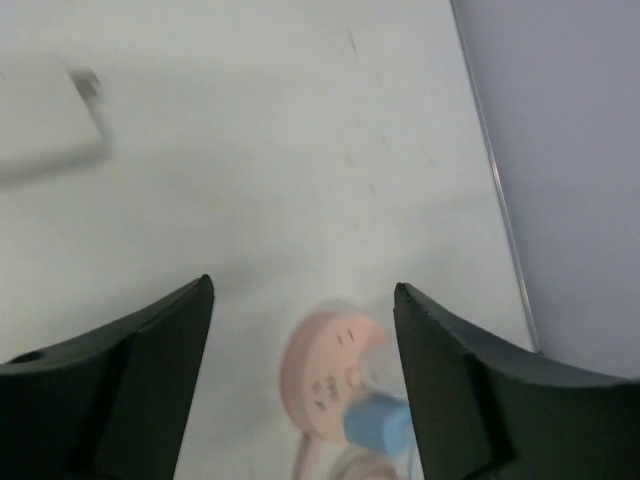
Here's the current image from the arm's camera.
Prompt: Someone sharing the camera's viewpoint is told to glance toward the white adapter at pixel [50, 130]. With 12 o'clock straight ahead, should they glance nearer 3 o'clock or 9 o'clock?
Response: 9 o'clock

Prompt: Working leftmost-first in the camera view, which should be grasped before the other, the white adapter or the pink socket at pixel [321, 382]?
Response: the white adapter

